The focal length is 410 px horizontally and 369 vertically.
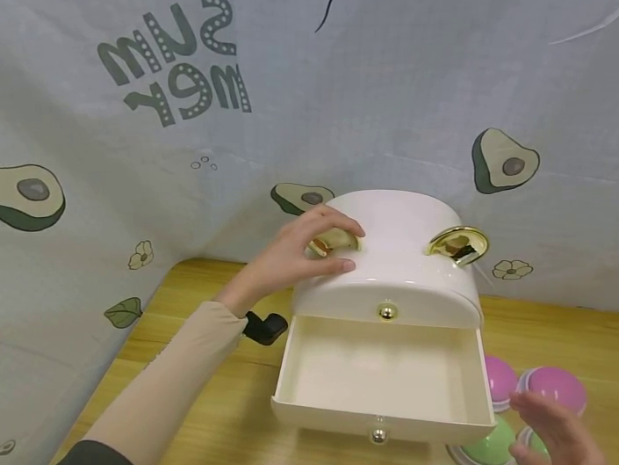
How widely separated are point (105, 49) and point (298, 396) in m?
0.44

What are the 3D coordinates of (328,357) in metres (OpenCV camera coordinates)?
(0.024, 0.172, 0.503)

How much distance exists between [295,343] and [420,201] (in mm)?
260

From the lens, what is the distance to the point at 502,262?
614 millimetres

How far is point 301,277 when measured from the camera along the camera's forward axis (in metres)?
0.41

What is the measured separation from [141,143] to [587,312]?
0.72 meters

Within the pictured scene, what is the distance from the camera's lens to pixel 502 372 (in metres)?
0.55

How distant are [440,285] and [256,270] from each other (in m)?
0.20

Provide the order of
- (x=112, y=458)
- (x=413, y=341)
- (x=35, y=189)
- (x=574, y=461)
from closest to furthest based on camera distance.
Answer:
(x=112, y=458)
(x=574, y=461)
(x=35, y=189)
(x=413, y=341)

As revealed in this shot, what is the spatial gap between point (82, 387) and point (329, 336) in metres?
0.35

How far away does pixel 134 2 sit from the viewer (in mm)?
401

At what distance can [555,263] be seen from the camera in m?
0.59

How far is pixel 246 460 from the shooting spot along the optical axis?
511 mm

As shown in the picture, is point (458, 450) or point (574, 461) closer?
point (574, 461)

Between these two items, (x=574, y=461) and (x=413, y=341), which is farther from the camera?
(x=413, y=341)

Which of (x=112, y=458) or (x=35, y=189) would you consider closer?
(x=112, y=458)

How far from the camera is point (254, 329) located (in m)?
0.42

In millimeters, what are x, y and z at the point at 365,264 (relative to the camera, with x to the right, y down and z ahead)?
(70, 44, 508)

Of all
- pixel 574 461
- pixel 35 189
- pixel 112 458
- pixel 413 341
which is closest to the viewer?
pixel 112 458

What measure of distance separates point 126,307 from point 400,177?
0.47m

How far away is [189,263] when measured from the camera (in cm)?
76.7

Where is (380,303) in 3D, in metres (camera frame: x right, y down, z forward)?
(0.078, 0.086, 0.442)

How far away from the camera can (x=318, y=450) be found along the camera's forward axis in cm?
51.8
